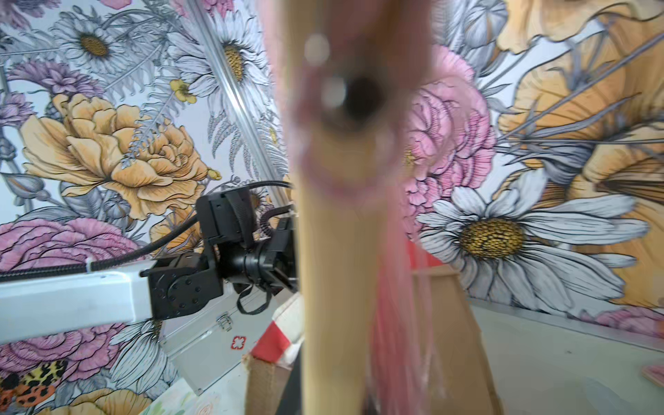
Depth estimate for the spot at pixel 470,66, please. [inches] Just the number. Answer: 13.2
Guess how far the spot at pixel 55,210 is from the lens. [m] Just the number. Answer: 0.503
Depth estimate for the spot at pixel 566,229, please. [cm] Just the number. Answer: 34.2
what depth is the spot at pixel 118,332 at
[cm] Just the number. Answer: 56.9
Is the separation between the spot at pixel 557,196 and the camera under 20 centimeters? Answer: No.
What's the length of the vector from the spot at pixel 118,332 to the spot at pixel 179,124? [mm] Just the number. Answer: 520
